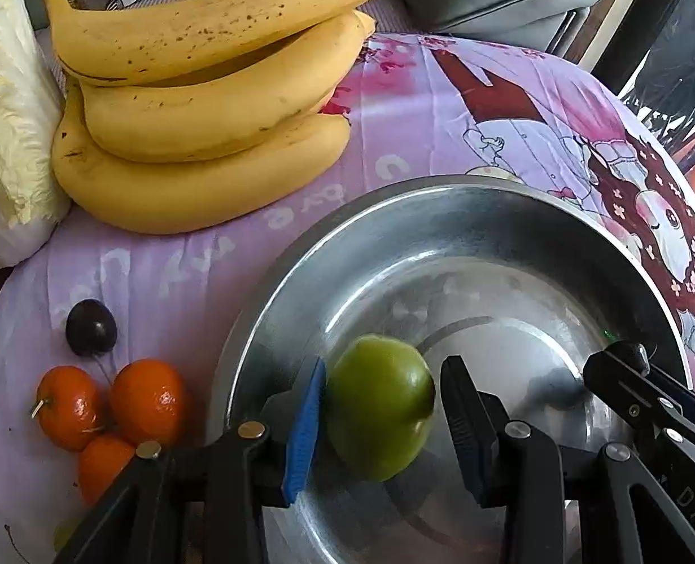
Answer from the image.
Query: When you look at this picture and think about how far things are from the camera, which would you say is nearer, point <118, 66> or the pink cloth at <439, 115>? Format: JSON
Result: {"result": "point <118, 66>"}
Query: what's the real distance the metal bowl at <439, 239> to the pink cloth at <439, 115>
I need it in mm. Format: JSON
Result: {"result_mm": 119}
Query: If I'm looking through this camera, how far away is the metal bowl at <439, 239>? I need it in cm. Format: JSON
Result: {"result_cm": 16.2}
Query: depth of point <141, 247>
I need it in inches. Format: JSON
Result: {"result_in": 6.2}
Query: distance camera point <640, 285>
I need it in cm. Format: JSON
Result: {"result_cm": 14.2}
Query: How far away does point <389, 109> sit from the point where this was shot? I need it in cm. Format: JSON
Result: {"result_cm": 22.0}
